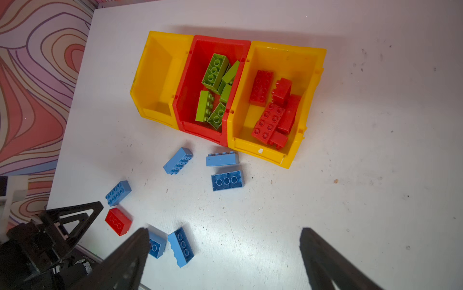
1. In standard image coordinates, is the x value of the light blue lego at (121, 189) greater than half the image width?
no
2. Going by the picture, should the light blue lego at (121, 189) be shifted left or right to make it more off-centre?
left
